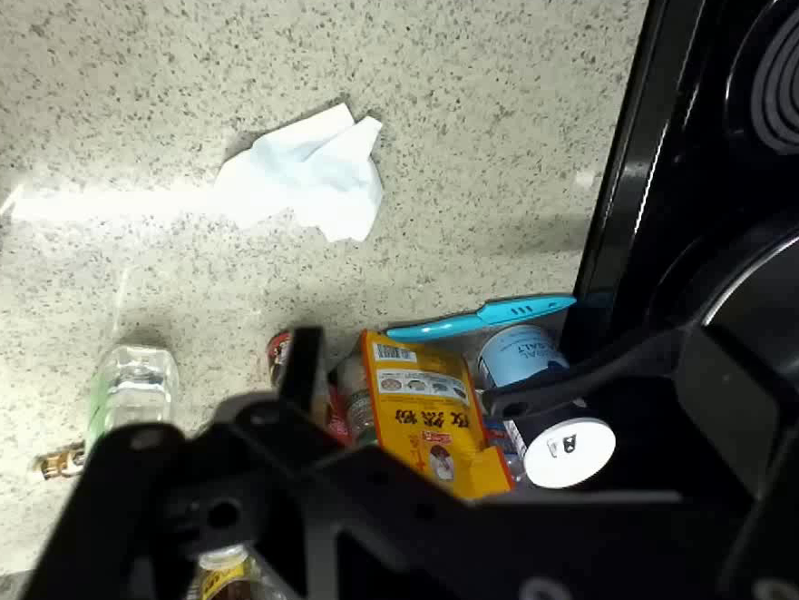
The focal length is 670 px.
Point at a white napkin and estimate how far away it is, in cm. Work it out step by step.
Pixel: (306, 171)
Opposite edges: (218, 174), (376, 172)
Size in the image = sqrt((376 - 218)^2 + (174 - 172)^2) = 158 px
Real size: about 12.4 cm
Depth = focal length * real size / size in the image = 670 * 12.4 / 158 = 52.6 cm
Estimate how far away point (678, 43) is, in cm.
50.1
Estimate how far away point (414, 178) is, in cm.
55.8
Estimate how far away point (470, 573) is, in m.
0.07
